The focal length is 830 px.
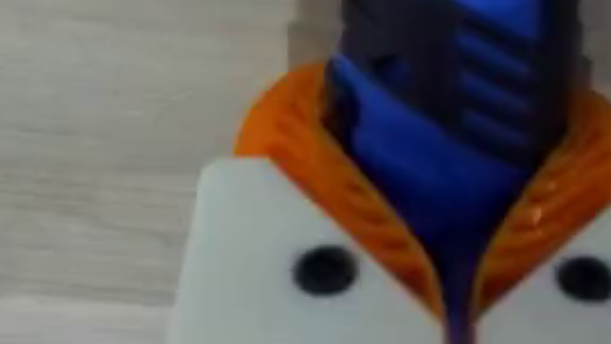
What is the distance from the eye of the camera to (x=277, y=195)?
0.161 metres

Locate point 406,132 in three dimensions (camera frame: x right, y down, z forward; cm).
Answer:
(2.1, -0.8, 17.2)

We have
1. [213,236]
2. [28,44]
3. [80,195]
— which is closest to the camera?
[213,236]

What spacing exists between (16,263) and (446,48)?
0.146 m

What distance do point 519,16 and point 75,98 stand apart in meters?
0.113

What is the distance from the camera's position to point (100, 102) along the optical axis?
0.214m

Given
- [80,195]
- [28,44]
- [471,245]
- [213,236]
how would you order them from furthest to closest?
[80,195] → [28,44] → [471,245] → [213,236]

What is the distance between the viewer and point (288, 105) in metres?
0.180

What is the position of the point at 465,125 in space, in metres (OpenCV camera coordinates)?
(0.033, -0.009, 0.168)

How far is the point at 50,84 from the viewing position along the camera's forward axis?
21.2 cm

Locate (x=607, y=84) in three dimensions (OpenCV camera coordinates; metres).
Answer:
(0.075, -0.021, 0.197)

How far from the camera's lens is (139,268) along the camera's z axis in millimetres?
247

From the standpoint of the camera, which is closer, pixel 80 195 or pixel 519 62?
pixel 519 62

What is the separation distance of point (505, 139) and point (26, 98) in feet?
0.392

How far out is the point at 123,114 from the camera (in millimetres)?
216

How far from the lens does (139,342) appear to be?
0.874 feet

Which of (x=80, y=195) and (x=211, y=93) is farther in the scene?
(x=80, y=195)

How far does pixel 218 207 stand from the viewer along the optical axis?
15.9 cm

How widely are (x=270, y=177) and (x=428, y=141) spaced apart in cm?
3.3

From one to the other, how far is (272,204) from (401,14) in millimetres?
46

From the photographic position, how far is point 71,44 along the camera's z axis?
0.673 ft

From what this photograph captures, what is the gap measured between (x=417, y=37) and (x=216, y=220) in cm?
5.3
